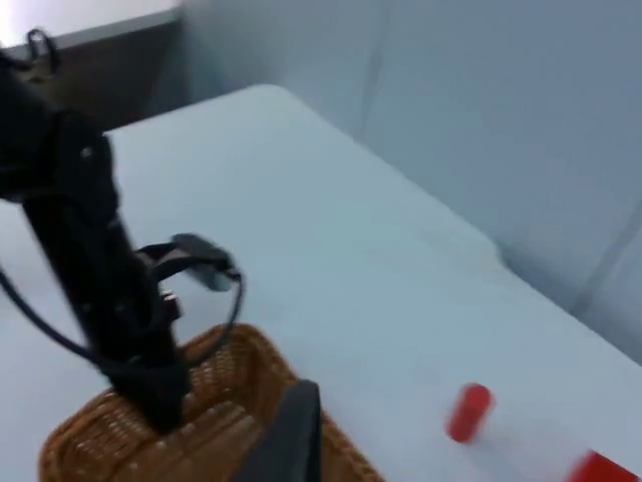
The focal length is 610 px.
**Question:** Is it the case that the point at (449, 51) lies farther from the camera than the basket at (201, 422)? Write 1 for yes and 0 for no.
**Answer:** 1

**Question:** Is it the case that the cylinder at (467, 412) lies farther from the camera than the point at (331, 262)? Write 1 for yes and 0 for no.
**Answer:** 0

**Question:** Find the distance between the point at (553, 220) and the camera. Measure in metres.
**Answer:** Roughly 0.744 metres from the viewpoint.

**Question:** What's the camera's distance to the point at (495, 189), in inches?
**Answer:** That's 31.2 inches.

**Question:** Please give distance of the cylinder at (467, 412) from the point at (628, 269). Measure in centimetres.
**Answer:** 28.0 centimetres or so.

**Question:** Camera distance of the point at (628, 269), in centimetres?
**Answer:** The depth is 69.5 centimetres.

